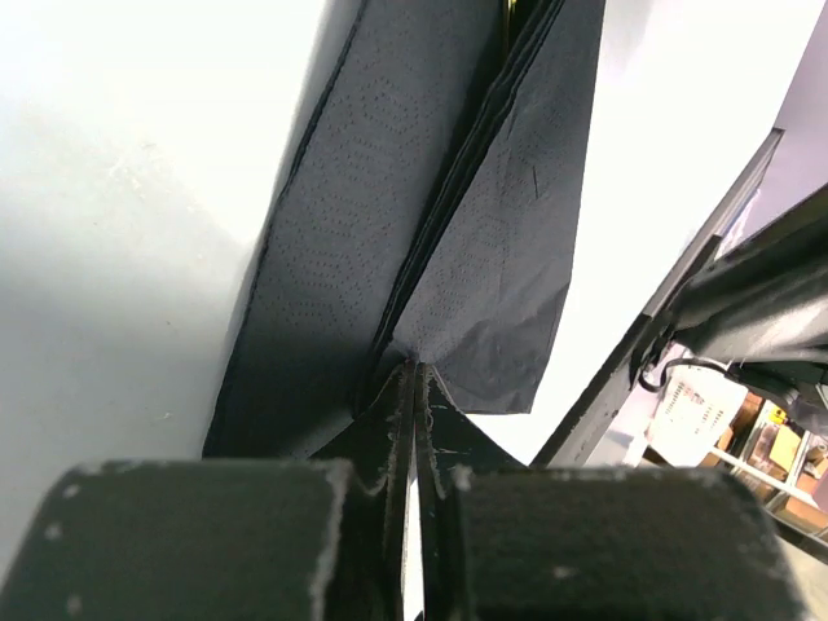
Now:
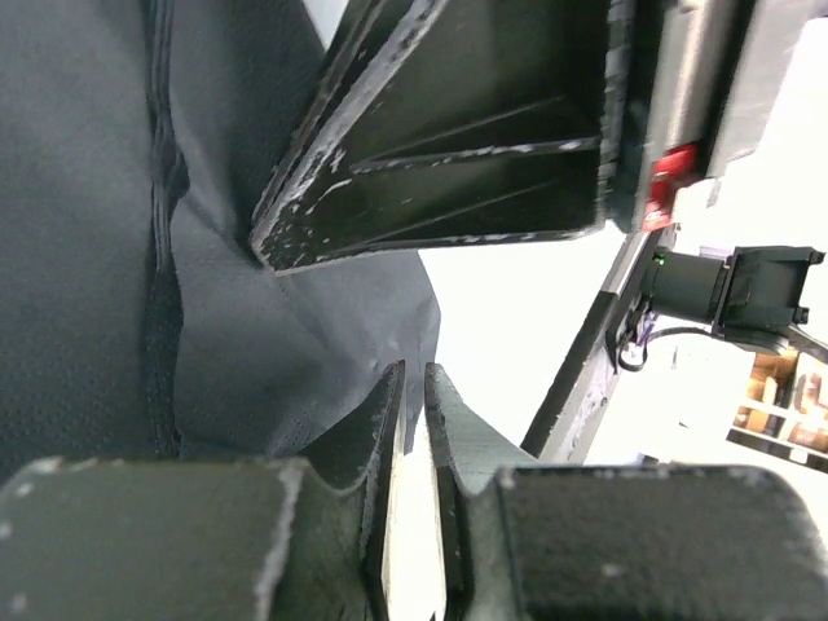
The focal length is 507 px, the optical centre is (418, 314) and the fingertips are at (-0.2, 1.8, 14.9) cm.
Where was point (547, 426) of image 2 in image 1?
[570, 425]
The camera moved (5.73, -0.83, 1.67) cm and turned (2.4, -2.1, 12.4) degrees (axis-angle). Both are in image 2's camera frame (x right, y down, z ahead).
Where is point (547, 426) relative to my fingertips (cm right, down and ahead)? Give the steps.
Match in image 1: (570, 425)
Lens distortion: small
With the camera's turn undone = (570, 425) rotated by (-2.4, 2.1, -12.4) degrees = (615, 411)
Disparity in x = 615 − 547 = 68 px
Pixels from centre = 615 − 418 = 197 px
Depth = (focal length × move right − pixels from centre × move ahead) / disparity = (507 × 5.73 − 197 × 1.67) / 68 = (2905.11 − 328.99) / 68 = 2576.12 / 68 = 37.9 cm
Right of the camera = (x − centre x) × depth / focal length = (547 − 418) × 37.9 / 507 = 9.6 cm
Down from the camera = (y − centre y) × depth / focal length = (426 − 314) × 37.9 / 507 = 8.4 cm
Offset = (right, down, depth) − fingertips = (9.6, 8.4, 37.9) − (-0.2, 1.8, 14.9) = (9.8, 6.6, 23.0) cm
Would closing now pinch that exact spot? no
